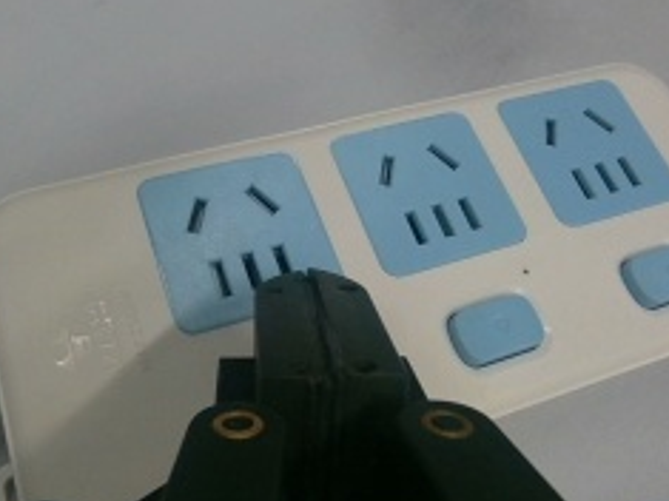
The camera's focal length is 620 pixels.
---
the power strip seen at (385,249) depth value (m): 0.127
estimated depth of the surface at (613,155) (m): 0.152
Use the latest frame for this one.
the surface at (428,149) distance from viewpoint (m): 0.140
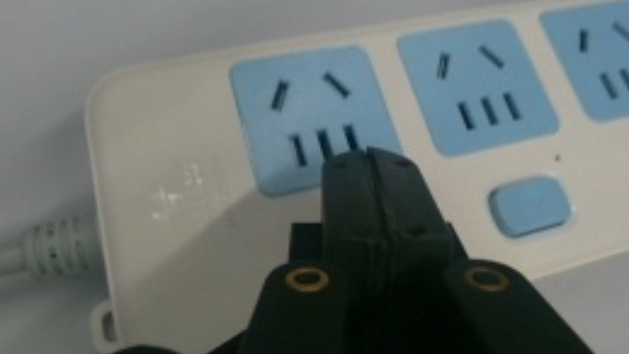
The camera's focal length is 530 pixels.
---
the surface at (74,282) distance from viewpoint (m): 0.130
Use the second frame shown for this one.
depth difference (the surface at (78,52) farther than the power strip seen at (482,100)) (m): 0.023
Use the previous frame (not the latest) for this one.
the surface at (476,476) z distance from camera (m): 0.064
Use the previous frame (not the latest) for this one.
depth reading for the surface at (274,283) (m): 0.114
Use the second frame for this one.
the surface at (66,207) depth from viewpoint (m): 0.135
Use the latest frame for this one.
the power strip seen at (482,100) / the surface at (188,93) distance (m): 0.070
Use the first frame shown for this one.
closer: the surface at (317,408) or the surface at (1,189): surface at (317,408)
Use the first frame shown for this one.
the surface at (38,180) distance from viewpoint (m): 0.148
